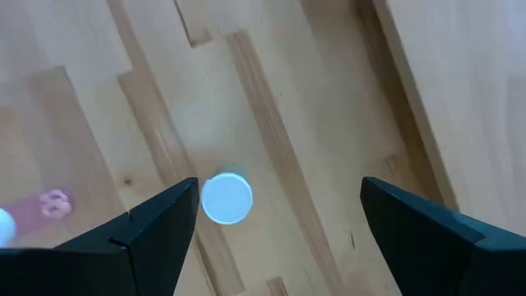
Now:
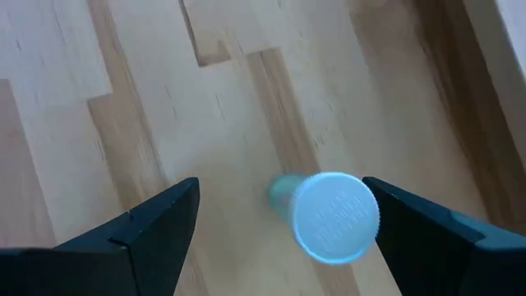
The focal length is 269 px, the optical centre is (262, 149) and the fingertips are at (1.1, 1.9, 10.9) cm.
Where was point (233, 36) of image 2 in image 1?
[211, 20]
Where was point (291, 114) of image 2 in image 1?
[263, 89]
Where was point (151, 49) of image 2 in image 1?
[156, 36]
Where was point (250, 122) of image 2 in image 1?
[234, 97]
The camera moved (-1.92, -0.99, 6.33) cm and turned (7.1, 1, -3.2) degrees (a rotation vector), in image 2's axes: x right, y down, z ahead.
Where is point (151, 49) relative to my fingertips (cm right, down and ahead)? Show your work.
In image 1: (156, 36)
Lens distortion: small
Corrected for the turn = (156, 36) rotated by (-7.1, -1, 3.2) degrees = (161, 67)
Disparity in y = 67 − 49 = 18 px
Pixels from centre = 67 − 149 = -82 px
Depth = (focal length × move down − pixels from centre × move ahead) / disparity = (269 × (-0.99) − (-82) × 6.33) / 18 = (-266.31 − (-519.06)) / 18 = 252.75 / 18 = 14.0 cm
Right of the camera = (x − centre x) × depth / focal length = (151 − 262) × 14.0 / 269 = -5.8 cm
Down from the camera = (y − centre y) × depth / focal length = (49 − 149) × 14.0 / 269 = -5.2 cm
Offset = (right, down, depth) − fingertips = (-5.8, -5.2, 14.0) − (1.1, 1.9, 10.9) = (-6.9, -7.1, 3.1) cm
Between the fingers? no
